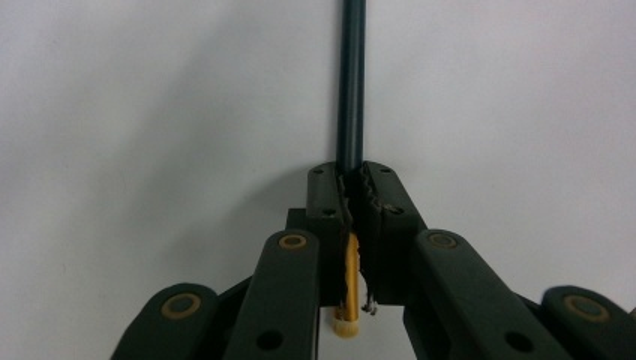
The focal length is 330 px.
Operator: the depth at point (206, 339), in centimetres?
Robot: I'd say 5.2 centimetres.
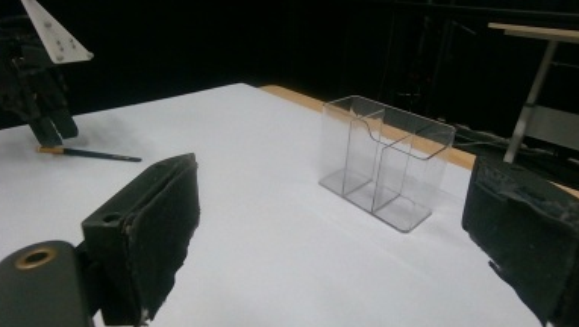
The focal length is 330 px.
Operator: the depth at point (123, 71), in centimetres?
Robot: I'd say 99.5 centimetres.
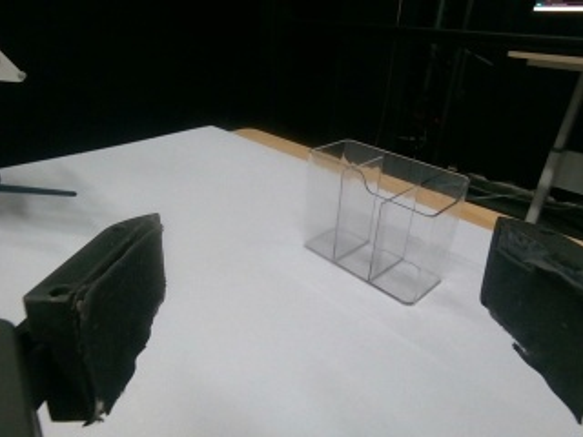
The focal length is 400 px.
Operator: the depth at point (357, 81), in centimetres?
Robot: I'd say 147.6 centimetres.
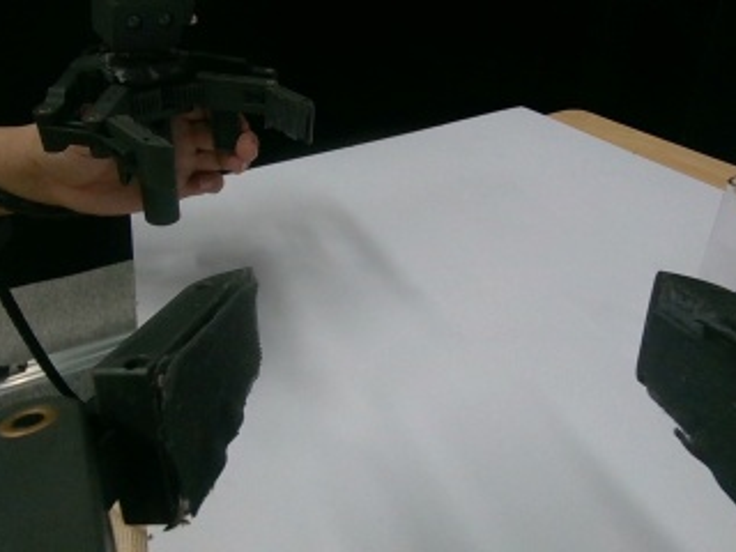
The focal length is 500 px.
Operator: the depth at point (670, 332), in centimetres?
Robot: I'd say 7.8 centimetres.
